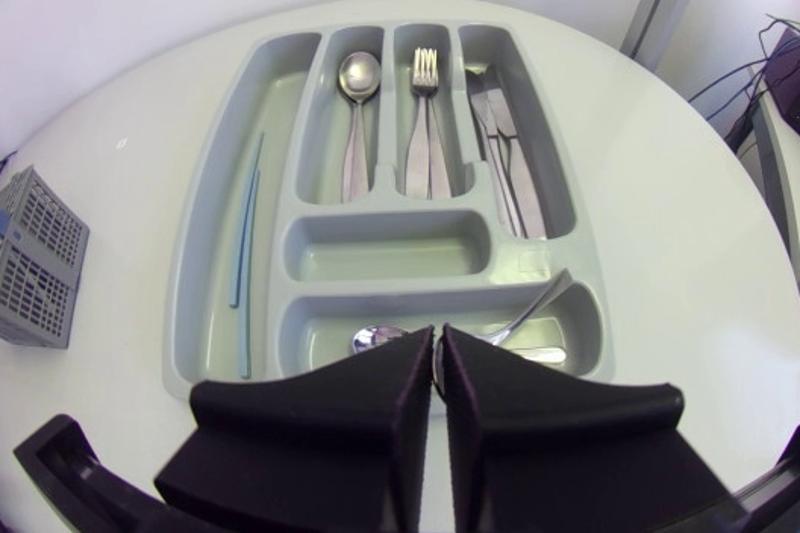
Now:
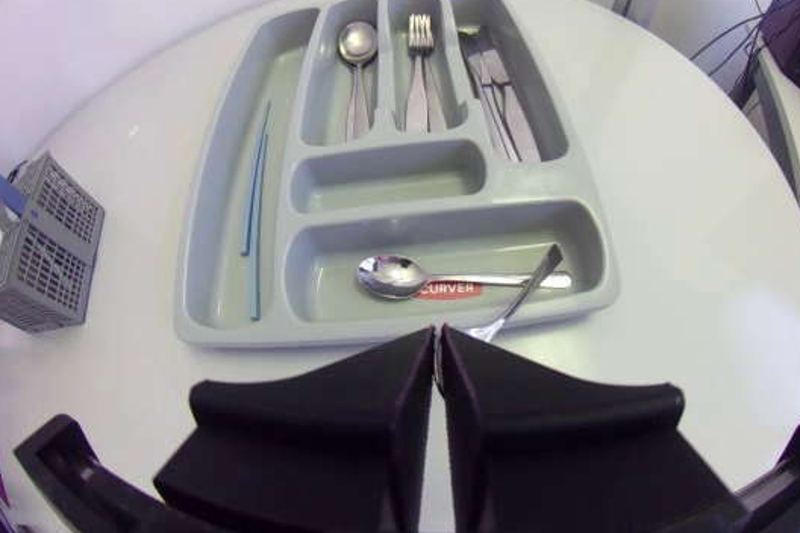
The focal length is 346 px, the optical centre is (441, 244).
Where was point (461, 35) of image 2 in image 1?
[468, 75]
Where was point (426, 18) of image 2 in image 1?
[433, 54]
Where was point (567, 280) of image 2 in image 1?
[562, 355]
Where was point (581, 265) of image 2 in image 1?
[577, 343]
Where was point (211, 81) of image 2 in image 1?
[204, 98]
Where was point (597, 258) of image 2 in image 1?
[595, 341]
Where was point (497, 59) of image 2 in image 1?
[504, 106]
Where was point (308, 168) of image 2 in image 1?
[303, 226]
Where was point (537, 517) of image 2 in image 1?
on the gripper
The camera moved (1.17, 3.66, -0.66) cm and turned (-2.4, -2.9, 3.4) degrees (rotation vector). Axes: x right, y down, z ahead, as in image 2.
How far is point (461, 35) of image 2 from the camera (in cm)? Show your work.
In image 1: (468, 75)
Lens distortion: too large to triangulate
Estimated depth ≈ 34.3 cm
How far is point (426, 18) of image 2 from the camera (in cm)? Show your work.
In image 1: (433, 54)
Lens distortion: too large to triangulate
Estimated depth ≈ 33.0 cm
